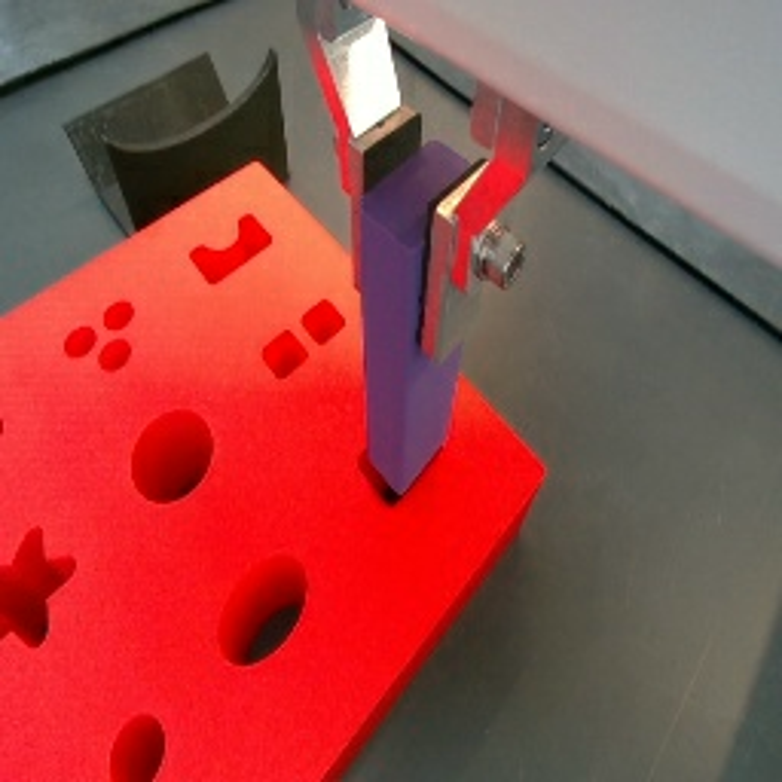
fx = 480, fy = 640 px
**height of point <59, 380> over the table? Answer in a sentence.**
Relative to the table, the height of point <59, 380> is 2.0 inches.

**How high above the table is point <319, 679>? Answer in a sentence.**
Relative to the table, the height of point <319, 679> is 2.0 inches.

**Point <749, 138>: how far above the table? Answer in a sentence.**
Relative to the table, the height of point <749, 138> is 8.1 inches.

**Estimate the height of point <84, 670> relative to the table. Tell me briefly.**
Measured up from the table, point <84, 670> is at 2.0 inches.

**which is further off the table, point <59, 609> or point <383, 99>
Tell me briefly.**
The one that's higher is point <383, 99>.

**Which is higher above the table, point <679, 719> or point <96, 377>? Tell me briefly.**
Of point <679, 719> and point <96, 377>, point <96, 377> is higher.

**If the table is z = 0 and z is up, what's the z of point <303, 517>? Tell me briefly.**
Measured up from the table, point <303, 517> is at 2.0 inches.

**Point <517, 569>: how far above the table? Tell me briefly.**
Measured up from the table, point <517, 569> is at 0.0 inches.

